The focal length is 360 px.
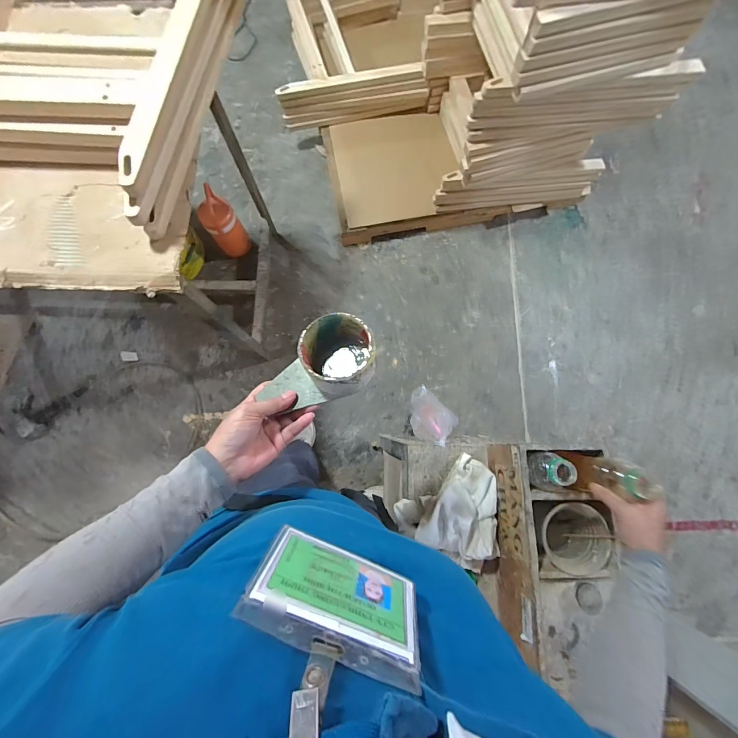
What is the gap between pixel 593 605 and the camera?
1.861 ft

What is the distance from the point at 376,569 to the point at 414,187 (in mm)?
1616

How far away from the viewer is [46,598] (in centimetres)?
26.6

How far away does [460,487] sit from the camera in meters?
0.705

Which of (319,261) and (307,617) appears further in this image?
(319,261)

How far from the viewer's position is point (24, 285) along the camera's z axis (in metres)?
0.640

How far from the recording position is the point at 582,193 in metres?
1.391

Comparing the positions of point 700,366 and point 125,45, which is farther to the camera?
point 700,366

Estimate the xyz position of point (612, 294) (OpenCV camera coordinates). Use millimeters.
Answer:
(958, -294, 1433)

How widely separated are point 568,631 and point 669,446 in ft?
3.568

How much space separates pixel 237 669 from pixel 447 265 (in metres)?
1.480

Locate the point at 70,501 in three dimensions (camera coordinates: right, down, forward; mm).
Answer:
(-1078, 480, 1317)

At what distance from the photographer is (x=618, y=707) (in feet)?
1.227

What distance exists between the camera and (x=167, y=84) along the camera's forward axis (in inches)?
23.39

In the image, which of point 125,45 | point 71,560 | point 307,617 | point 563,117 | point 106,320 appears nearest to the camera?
point 307,617

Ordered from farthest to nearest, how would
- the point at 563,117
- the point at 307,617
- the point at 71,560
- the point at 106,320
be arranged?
the point at 106,320 > the point at 563,117 > the point at 71,560 > the point at 307,617

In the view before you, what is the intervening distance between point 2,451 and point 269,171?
4.857ft

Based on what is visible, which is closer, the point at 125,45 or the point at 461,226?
the point at 125,45

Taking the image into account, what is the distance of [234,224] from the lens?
1312mm

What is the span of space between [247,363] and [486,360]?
0.926m

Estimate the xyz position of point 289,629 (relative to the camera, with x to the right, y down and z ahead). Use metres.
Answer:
(-0.040, 0.130, 0.181)

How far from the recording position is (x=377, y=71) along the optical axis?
130.9 centimetres

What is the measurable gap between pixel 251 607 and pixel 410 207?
4.972ft
